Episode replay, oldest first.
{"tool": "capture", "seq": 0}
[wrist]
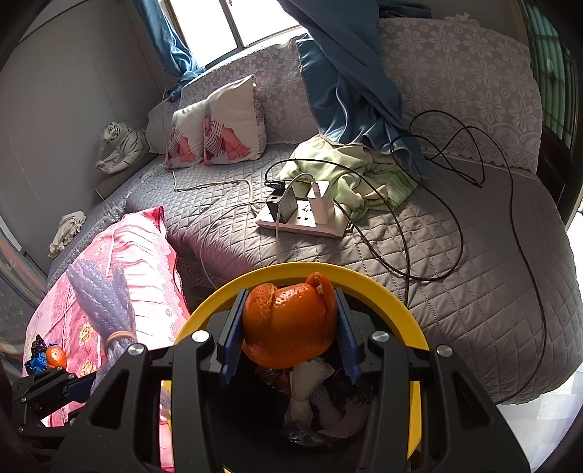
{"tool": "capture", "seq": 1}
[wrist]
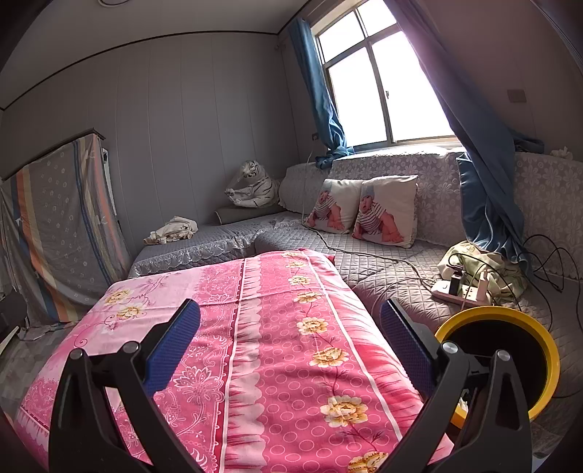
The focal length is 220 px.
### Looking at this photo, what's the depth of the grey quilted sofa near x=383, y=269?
80.3 cm.

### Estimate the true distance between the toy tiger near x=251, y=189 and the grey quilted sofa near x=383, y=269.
181.6 cm.

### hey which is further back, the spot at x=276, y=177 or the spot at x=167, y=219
The spot at x=276, y=177.

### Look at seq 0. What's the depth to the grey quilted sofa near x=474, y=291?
24.4 cm.

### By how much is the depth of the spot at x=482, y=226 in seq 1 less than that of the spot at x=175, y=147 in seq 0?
45.8 cm.

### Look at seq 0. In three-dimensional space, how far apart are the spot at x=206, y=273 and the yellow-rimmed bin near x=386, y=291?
48.5 cm.

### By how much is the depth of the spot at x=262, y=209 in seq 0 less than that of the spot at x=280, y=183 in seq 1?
198.1 cm.

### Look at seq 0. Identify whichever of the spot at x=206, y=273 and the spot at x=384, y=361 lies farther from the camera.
The spot at x=206, y=273.

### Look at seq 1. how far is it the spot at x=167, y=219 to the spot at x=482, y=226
260.3 cm.

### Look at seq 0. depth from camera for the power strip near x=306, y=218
43.7 cm.

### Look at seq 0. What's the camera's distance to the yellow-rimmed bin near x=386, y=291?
19.8 cm.

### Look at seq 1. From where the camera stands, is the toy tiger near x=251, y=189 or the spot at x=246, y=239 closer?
The spot at x=246, y=239.

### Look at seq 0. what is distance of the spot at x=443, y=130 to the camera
50.9 cm.

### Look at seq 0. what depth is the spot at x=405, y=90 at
51.3 cm.

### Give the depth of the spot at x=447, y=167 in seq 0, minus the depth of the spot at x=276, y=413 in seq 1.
28.2 cm.

